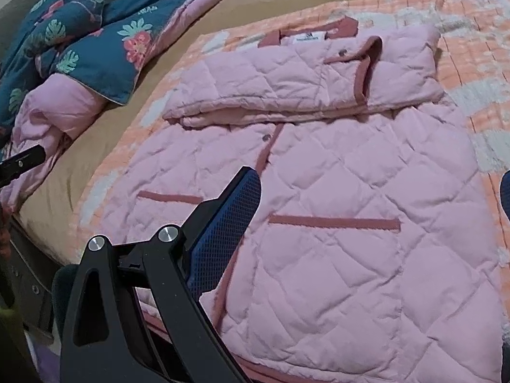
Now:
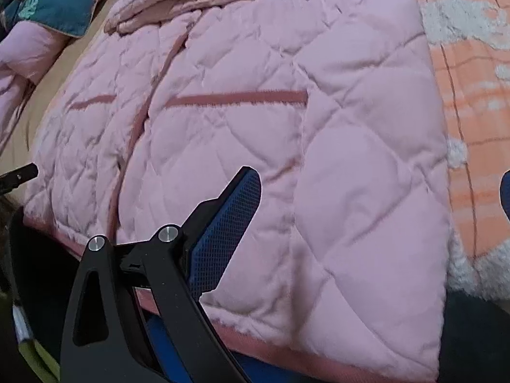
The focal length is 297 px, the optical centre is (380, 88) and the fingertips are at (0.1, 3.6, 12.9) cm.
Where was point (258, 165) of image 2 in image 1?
[370, 274]
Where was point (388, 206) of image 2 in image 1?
[467, 296]
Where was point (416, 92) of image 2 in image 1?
[479, 220]
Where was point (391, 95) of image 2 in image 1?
[462, 223]
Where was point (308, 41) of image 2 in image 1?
[391, 176]
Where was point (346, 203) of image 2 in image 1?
[441, 297]
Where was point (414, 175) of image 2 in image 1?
[481, 276]
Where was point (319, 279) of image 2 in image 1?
[425, 343]
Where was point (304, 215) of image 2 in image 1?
[411, 306]
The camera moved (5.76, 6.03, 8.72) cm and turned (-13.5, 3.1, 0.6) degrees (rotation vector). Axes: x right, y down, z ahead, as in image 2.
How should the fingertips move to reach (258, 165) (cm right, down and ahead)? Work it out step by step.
Match in image 1: (370, 274)
Lens distortion: too large to triangulate
Depth by eye ≈ 17.2 cm
Right of the camera ≈ -7.7 cm
Down from the camera ≈ 4.8 cm
Offset = (right, down, depth) − fingertips = (-7.7, 4.8, 17.2) − (0.1, 3.6, 12.9) = (-7.8, 1.2, 4.3) cm
Would the fingertips close on that exact spot? no
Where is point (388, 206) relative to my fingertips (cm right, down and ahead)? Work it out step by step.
Match in image 1: (467, 296)
Lens distortion: too large to triangulate
Depth by eye ≈ 14.4 cm
Right of the camera ≈ 0.4 cm
Down from the camera ≈ 6.0 cm
Offset = (right, down, depth) − fingertips = (0.4, 6.0, 14.4) − (0.1, 3.6, 12.9) = (0.3, 2.4, 1.5) cm
Would the fingertips close on that exact spot? no
